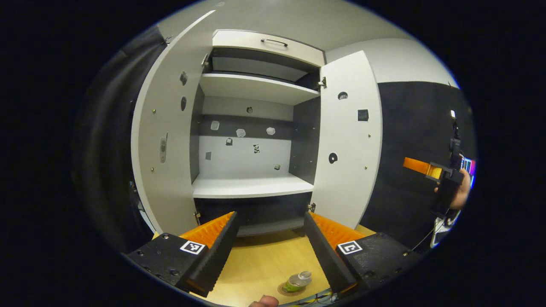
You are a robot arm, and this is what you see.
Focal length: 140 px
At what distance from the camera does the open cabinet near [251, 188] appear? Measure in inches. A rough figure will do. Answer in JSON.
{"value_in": 19}
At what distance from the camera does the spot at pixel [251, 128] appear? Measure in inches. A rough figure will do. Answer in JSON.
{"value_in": 26}
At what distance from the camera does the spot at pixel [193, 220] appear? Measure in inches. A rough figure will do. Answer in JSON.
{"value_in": 13}
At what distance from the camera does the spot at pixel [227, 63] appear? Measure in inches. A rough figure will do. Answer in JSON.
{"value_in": 19}
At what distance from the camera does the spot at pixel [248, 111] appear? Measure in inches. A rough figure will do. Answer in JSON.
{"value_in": 26}
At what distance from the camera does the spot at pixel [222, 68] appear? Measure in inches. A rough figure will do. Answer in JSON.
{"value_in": 21}
